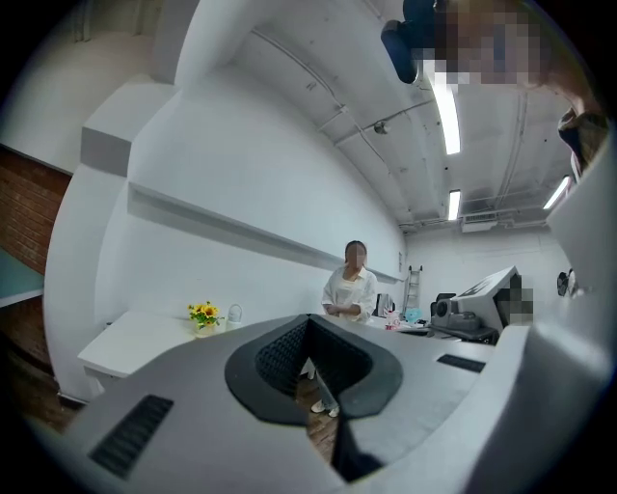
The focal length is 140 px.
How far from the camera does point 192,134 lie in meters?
0.651

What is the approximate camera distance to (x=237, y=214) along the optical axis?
33.75 inches

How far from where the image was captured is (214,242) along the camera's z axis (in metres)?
0.889

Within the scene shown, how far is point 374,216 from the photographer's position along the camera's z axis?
2332 millimetres

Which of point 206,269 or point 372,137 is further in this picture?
point 372,137

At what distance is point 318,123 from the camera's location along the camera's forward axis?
1.545m

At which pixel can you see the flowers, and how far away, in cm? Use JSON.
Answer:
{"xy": [202, 315], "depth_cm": 63.1}

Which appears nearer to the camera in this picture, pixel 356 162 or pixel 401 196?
pixel 356 162

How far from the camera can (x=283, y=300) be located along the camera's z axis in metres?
1.220

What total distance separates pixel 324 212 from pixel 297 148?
0.699 meters

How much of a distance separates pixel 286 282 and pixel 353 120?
1.913 m

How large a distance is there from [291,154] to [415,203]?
3.026 meters

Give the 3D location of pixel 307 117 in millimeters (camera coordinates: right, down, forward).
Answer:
(-14, -1550, 1427)

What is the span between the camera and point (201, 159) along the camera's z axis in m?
0.702

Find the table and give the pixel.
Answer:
(120, 349)

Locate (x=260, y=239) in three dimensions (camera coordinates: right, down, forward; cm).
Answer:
(-37.8, -4.3, 112.7)

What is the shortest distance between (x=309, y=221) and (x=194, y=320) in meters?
1.139

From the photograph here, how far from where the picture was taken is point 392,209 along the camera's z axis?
10.008 ft
